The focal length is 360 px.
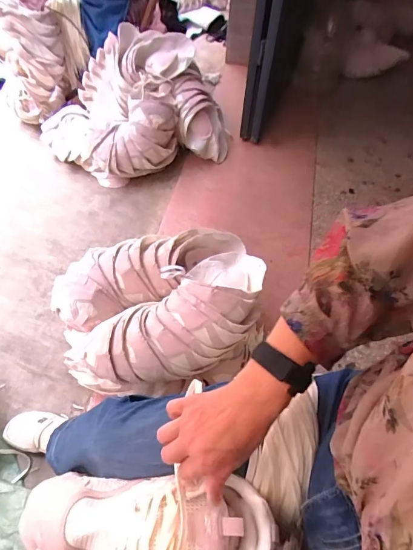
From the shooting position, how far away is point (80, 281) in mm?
762

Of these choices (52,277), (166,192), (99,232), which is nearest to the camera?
(52,277)

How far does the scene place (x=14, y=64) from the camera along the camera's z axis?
1359mm

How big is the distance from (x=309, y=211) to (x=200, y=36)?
164.8 cm

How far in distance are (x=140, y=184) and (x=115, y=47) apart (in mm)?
468

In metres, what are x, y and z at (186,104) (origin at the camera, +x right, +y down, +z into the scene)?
(-0.075, -0.631, 1.331)

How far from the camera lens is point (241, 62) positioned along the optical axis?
2037 millimetres

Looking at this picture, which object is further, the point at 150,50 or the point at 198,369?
the point at 150,50

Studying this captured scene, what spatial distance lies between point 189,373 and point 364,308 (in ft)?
1.58

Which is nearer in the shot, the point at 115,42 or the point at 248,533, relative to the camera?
the point at 248,533

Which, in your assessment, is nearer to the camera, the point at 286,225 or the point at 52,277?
the point at 52,277

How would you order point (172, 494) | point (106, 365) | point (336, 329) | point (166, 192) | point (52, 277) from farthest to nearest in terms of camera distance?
point (166, 192) > point (52, 277) > point (106, 365) > point (172, 494) > point (336, 329)

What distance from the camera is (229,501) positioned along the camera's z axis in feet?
1.39

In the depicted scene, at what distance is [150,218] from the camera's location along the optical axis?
1312mm

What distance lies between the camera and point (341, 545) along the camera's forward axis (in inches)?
11.47

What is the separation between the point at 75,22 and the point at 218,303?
4.528ft

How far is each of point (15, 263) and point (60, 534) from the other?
3.286 ft

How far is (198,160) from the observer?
4.758 feet

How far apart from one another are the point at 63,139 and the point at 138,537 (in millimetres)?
1332

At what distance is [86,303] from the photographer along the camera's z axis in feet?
2.43

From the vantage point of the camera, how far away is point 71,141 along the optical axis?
131.7 cm

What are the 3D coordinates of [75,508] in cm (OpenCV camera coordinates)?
(-13.6, 24.4, 37.5)

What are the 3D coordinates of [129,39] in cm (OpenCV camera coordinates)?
(-27.7, -85.3, 130.4)
